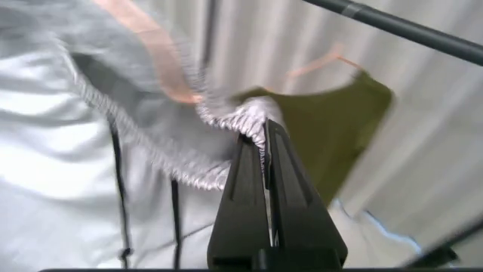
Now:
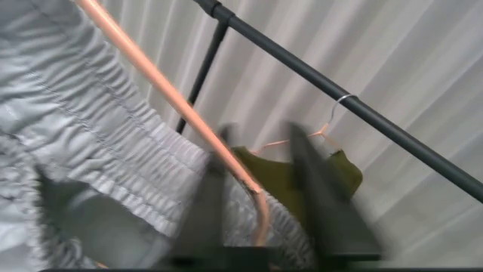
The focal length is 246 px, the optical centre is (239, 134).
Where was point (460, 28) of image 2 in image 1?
out of view
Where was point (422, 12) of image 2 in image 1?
out of view
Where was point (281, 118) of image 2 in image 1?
[304, 62]
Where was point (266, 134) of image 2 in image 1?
[291, 82]
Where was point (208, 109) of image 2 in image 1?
[229, 73]
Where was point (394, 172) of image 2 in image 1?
[436, 90]
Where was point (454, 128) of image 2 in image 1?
out of view
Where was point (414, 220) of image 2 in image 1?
[467, 136]
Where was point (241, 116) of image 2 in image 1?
[263, 71]
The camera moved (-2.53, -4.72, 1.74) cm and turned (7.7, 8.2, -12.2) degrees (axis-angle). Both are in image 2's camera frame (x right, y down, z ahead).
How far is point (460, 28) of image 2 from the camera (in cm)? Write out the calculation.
In image 1: out of view, so can't triangulate
Estimated depth ≈ 76.0 cm
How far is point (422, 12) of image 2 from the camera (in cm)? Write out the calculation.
In image 1: out of view, so can't triangulate
Estimated depth ≈ 80.2 cm
